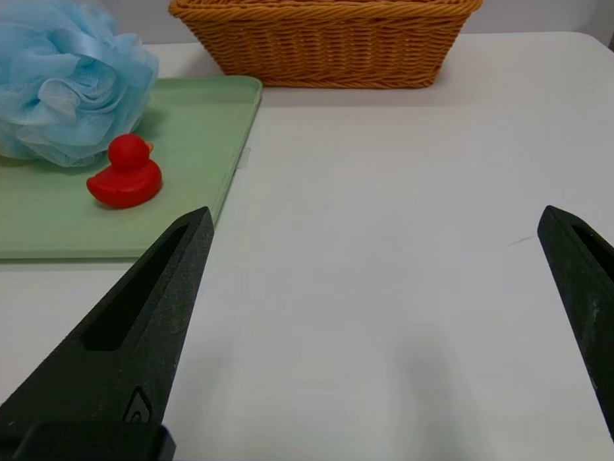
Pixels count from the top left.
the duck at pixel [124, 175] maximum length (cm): 5.3
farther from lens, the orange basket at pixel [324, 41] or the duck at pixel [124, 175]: orange basket
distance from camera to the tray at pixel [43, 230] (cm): 29.1
